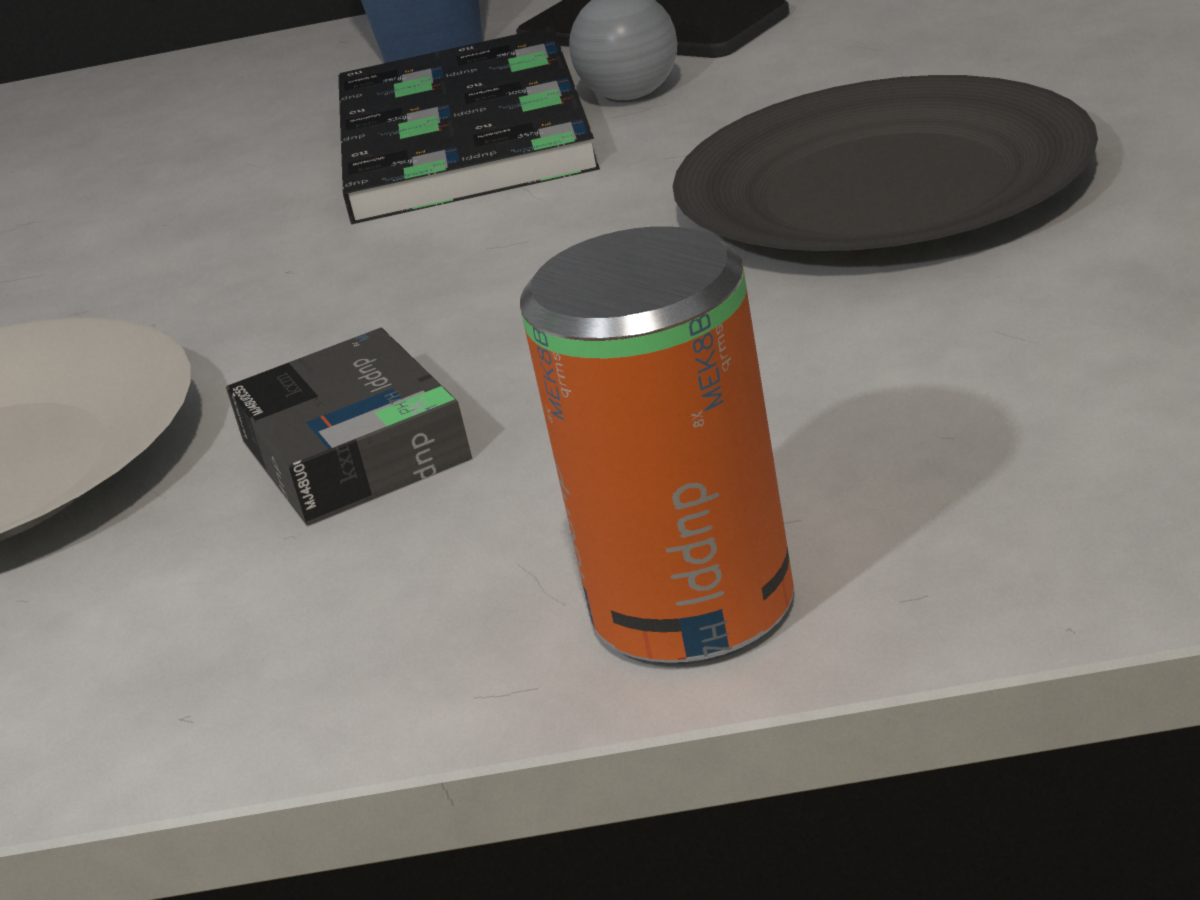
The distance from the box @ (348, 424) to the ball @ (623, 47) is 35.4 centimeters.
Comparing how far the surface at (777, 730) and the book @ (460, 125) are from the camera, the farther is the book @ (460, 125).
Of the two, the ball @ (623, 47) and the box @ (348, 424), the one nearest the camera is the box.
From the viewpoint of this photo, the surface at (634, 422) is 54.7 centimeters away.
Taking depth into account, the plate @ (885, 162) and the book @ (460, 125) are 23.0 centimeters apart.
Given the plate @ (885, 162) and the surface at (409, 449), the farther one from the lens is the plate @ (885, 162).
